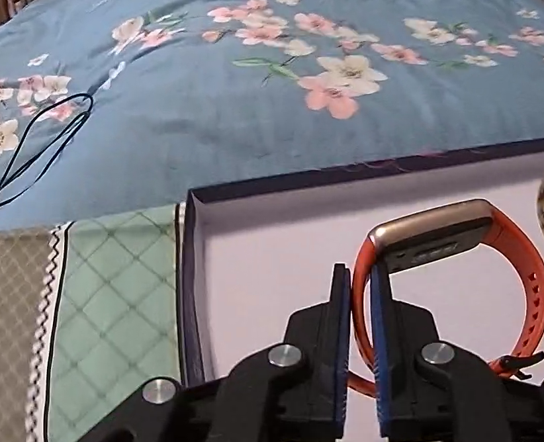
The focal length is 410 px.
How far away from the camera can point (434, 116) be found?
445mm

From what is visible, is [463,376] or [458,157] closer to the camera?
[463,376]

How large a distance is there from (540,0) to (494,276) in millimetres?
1070

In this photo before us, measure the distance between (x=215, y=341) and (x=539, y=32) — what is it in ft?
2.960

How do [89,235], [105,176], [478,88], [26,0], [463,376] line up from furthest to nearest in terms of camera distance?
[26,0]
[478,88]
[105,176]
[89,235]
[463,376]

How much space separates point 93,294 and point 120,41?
1.980 feet

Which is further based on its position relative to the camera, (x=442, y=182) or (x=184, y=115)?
(x=184, y=115)

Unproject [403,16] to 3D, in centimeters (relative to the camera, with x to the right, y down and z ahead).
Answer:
(26.7, -43.4, 75.4)

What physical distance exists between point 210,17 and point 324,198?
507 millimetres

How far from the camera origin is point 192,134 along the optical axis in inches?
17.14

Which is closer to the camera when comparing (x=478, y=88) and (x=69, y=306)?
(x=69, y=306)

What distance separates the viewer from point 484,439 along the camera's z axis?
0.050 metres

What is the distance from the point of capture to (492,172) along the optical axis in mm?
263

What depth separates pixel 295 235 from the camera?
0.257 metres

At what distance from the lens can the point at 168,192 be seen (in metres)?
0.401

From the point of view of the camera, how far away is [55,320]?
227 mm

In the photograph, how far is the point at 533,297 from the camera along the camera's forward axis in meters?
0.117

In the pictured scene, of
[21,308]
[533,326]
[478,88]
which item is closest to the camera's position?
[533,326]

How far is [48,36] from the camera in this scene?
83.7 centimetres

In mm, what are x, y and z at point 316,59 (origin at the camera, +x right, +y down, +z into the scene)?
(55, -219, 524)

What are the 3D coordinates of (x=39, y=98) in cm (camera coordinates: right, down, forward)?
(-45.0, -20.7, 65.3)

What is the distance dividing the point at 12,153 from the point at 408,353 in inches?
25.34

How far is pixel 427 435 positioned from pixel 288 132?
395 mm
